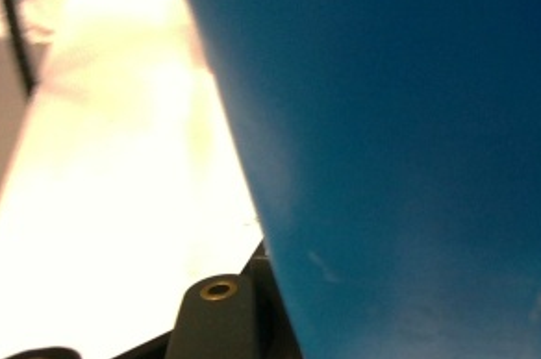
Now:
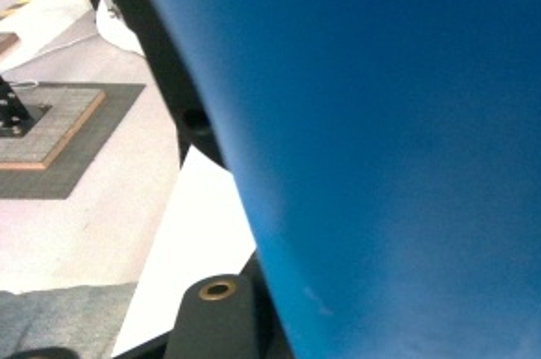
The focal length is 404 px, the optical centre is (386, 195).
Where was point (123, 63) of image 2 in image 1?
out of view
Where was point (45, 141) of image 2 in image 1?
out of view
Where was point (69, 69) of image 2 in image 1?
out of view
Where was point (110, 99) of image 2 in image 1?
out of view
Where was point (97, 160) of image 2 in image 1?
out of view
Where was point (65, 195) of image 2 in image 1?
out of view
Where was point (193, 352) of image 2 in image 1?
on the gripper
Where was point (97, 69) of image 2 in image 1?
out of view
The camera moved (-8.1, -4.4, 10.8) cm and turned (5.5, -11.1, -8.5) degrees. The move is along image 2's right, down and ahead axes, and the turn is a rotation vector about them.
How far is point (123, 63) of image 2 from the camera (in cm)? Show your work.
Match in image 1: out of view, so can't triangulate
Estimated depth ≈ 160.7 cm
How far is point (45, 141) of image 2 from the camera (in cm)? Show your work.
Match in image 1: out of view, so can't triangulate
Estimated depth ≈ 122.2 cm
